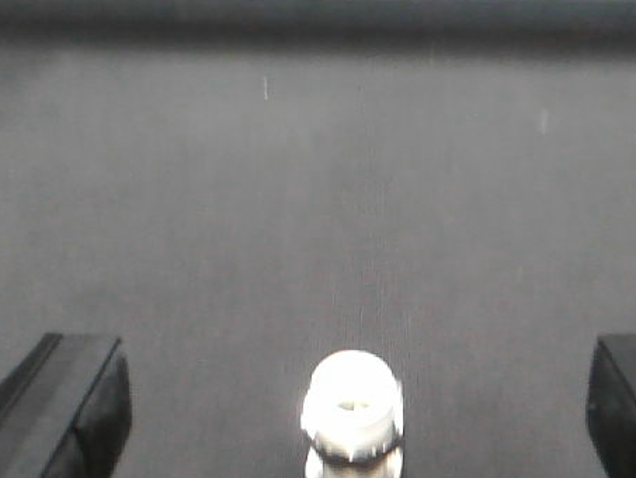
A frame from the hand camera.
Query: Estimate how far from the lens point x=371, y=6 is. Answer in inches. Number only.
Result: 33.4
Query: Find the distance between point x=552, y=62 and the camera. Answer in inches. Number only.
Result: 32.4
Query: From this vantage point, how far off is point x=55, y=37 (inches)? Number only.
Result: 36.2
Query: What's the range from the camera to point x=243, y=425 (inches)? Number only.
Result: 17.6
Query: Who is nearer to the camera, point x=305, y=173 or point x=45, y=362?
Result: point x=45, y=362
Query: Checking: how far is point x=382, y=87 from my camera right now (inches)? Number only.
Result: 30.9
